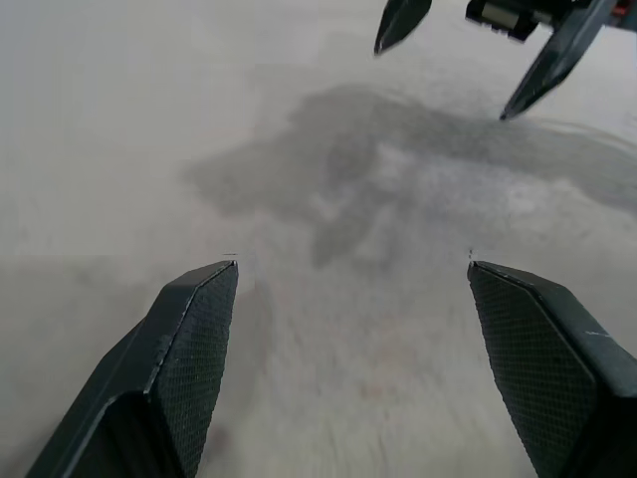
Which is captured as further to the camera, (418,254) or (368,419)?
(418,254)

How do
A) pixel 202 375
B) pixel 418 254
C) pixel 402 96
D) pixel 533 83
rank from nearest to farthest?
pixel 202 375, pixel 533 83, pixel 418 254, pixel 402 96

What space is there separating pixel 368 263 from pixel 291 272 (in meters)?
0.045

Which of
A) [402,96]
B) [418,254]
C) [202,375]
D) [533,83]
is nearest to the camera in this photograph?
[202,375]

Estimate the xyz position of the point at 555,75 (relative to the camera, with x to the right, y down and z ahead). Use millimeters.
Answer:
(97, -69, 160)

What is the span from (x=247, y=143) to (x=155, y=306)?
0.232 m

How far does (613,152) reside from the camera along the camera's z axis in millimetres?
336

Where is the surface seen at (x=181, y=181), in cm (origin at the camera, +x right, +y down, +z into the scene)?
(-9.0, -4.0, 25.7)

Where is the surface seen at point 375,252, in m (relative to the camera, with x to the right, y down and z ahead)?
(0.033, 0.005, 0.233)

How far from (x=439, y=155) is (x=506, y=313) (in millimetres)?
237

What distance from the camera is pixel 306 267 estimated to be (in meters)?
0.220

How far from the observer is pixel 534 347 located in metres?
0.074

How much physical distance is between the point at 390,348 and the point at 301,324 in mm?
45

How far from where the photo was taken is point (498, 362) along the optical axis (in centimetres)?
9.0

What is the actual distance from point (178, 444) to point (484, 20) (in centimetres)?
24.3

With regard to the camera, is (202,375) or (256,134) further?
(256,134)

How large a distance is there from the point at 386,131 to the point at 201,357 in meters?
0.272

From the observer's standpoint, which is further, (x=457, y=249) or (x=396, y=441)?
(x=457, y=249)

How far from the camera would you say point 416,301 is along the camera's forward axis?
0.213 meters

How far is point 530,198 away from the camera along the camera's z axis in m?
0.285

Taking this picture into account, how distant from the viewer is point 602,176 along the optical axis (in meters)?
0.312

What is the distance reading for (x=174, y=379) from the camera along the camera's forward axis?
0.065m

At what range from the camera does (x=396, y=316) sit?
206 millimetres
